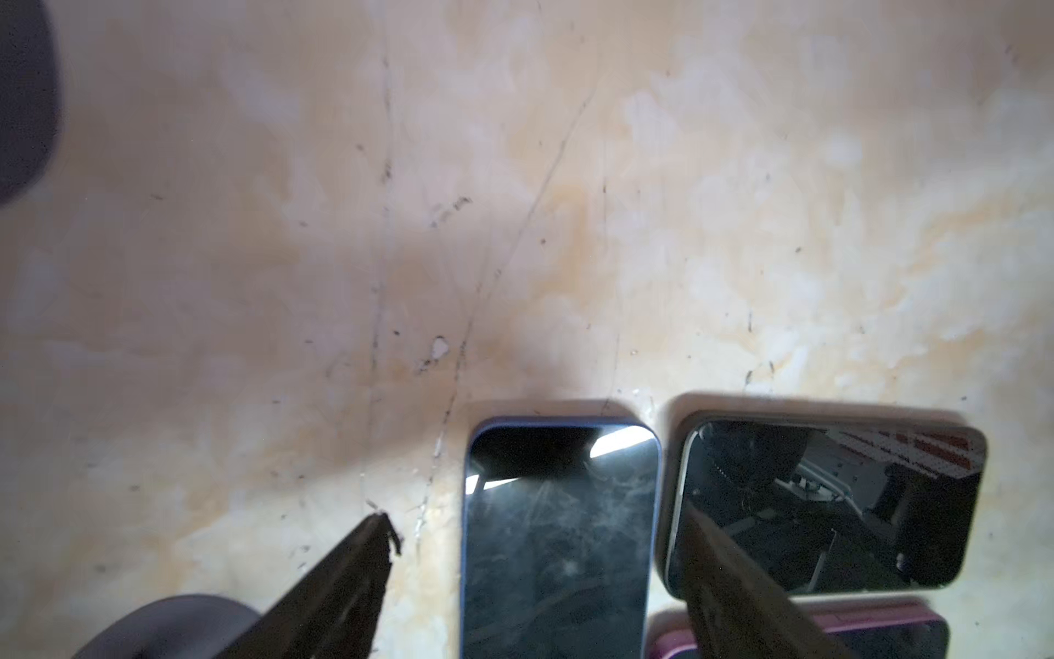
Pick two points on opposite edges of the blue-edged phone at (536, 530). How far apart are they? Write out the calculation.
Physical size ~ 7.1 cm
Opposite edges: (462, 530), (652, 531)
Size in the image = sqrt((652 - 462)**2 + (531 - 530)**2) = 190 px
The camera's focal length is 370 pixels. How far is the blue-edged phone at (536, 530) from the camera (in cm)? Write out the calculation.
Depth = focal length * physical size / size in the image = 370 * 7.1 / 190 = 13.8 cm
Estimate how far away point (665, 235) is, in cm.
14.0
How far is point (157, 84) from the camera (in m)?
0.113
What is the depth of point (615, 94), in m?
0.132
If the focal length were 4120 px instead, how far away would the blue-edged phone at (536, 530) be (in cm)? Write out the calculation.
Depth = focal length * physical size / size in the image = 4120 * 7.1 / 190 = 154.0 cm
